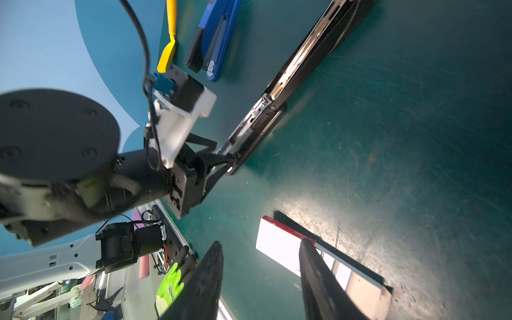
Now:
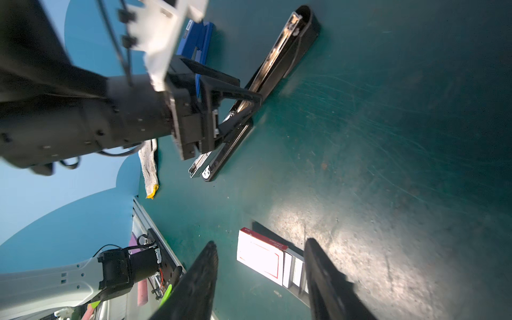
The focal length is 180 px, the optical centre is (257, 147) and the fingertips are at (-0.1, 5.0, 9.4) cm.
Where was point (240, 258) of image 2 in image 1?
[258, 246]
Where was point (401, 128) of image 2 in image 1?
[484, 124]
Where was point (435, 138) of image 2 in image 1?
out of view
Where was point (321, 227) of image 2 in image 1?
[360, 225]
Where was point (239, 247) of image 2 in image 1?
[259, 234]
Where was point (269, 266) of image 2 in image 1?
[291, 258]
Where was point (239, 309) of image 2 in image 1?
[251, 296]
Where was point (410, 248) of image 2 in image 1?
[475, 261]
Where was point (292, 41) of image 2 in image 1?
[346, 8]
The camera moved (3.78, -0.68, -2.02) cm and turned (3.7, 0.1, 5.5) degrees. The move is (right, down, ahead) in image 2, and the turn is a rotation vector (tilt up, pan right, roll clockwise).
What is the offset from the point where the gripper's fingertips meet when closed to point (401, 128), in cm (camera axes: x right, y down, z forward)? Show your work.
Same point in image 1: (484, 124)
Lens distortion: small
With the camera's turn undone = (484, 124) rotated by (-3.7, -0.1, -5.5) degrees = (478, 114)
Shift in x = 478 - 401 = 77 px
Pixels from centre = 478 - 257 = 221 px
Depth = (focal length * move right - pixels from centre * move ahead) / shift = (180 * 3.78 - 221 * (-2.02)) / 77 = (680.4 - (-446.42)) / 77 = 1126.82 / 77 = 14.6 cm
Right of the camera ~ 11.7 cm
Down from the camera ~ -1.4 cm
Offset = (right, down, depth) - fingertips = (11.7, -1.4, 14.6) - (-0.1, 5.0, 9.4) = (11.8, -6.4, 5.2) cm
Between the fingers? no
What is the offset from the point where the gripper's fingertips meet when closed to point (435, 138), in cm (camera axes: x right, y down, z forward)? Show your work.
Same point in image 1: out of view, so can't triangulate
Estimated depth ~ 13.1 cm
Right of the camera = (x - centre x) * depth / focal length = (435 - 257) * 13.1 / 180 = 13.0 cm
Down from the camera = (y - centre y) * depth / focal length = (138 - 147) * 13.1 / 180 = -0.7 cm
Offset = (right, down, depth) - fingertips = (13.0, -0.7, 13.1) - (-0.1, 5.0, 9.4) = (13.1, -5.7, 3.7) cm
Between the fingers? no
